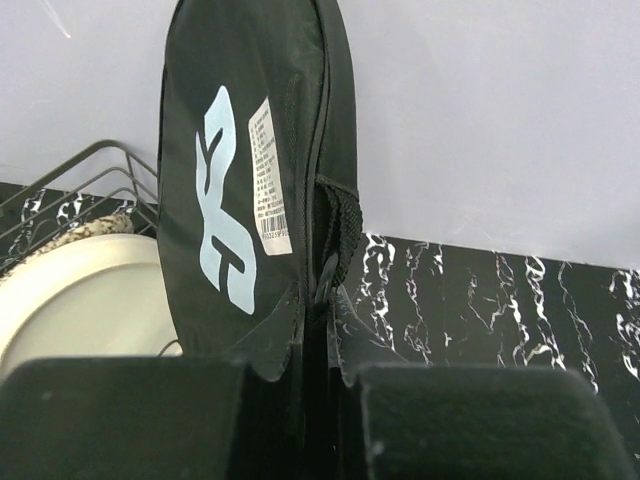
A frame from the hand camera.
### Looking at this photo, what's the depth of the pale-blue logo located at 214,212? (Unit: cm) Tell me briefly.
That's 19.1 cm.

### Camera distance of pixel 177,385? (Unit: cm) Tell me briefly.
It's 3.2 cm away.

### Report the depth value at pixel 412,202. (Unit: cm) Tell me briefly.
45.8 cm, roughly.

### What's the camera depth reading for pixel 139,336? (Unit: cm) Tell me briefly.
About 34.0 cm.

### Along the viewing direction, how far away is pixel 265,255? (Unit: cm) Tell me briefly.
About 14.9 cm.

